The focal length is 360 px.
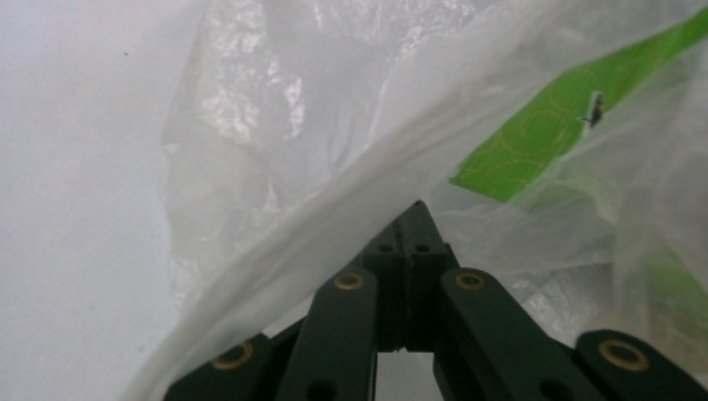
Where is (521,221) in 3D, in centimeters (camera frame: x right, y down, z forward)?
(4.7, 0.6, 10.2)

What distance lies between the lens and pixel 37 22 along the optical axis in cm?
12.4

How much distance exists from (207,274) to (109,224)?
4.5cm

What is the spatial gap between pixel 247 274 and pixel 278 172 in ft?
0.091

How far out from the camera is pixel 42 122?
0.115 meters

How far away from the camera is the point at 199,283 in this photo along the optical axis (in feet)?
0.301

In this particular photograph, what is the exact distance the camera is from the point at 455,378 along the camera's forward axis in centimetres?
6.5

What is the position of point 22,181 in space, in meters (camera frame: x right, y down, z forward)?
(-0.101, -0.006, 0.110)

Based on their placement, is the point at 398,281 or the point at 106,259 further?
the point at 106,259

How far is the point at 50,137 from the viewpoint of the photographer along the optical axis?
115mm

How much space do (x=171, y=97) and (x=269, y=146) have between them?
5.2cm

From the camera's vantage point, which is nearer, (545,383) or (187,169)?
(545,383)

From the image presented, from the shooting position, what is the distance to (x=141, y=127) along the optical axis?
120 millimetres

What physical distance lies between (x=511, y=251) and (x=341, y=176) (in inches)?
2.09

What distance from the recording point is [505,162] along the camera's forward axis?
100mm

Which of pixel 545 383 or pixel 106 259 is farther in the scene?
pixel 106 259

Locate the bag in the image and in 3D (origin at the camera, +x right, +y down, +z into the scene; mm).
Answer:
[276,167], at (-21, -9, 98)

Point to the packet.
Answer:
(533, 134)

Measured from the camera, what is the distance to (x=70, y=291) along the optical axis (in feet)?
0.341
